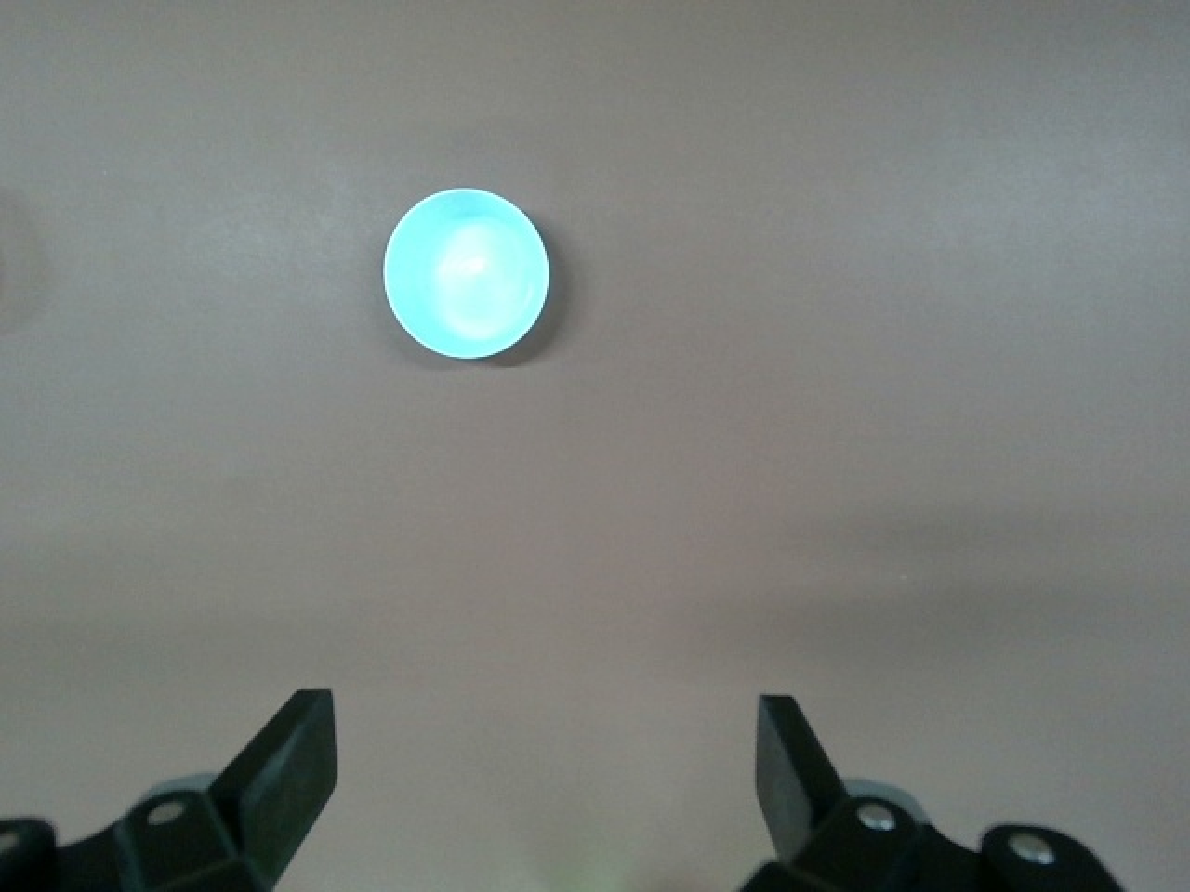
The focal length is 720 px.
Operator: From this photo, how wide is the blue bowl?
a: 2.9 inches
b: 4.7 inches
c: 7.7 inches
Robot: b
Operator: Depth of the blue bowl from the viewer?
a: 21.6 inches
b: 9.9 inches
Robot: a
